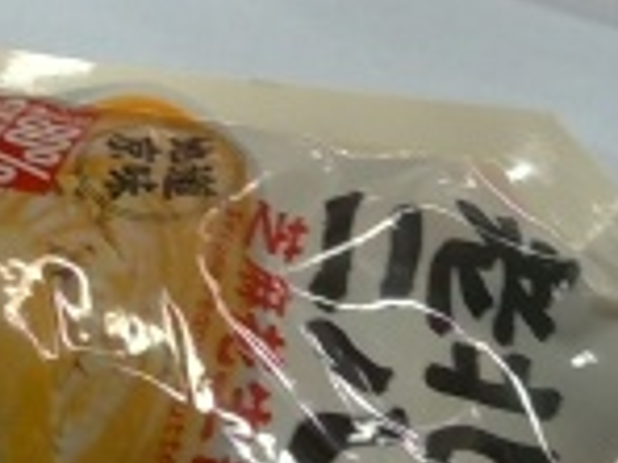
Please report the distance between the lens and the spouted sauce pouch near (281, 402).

11.6 centimetres or so.

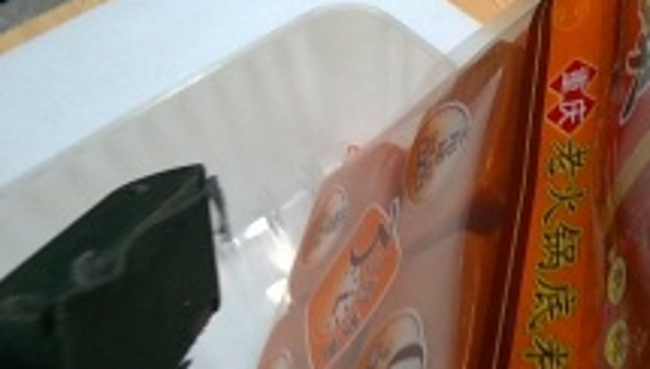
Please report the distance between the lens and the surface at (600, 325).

11.7 centimetres or so.

